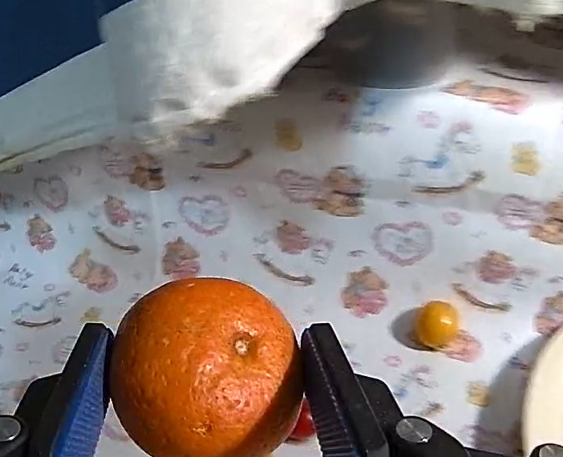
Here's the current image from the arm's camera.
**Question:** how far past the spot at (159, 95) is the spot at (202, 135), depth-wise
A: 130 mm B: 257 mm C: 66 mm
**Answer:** A

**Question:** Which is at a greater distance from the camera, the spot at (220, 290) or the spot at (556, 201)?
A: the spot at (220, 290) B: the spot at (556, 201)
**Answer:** B

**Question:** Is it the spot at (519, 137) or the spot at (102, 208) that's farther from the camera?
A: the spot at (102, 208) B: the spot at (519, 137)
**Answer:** A

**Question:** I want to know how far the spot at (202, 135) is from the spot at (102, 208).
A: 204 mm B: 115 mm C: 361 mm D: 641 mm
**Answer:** B

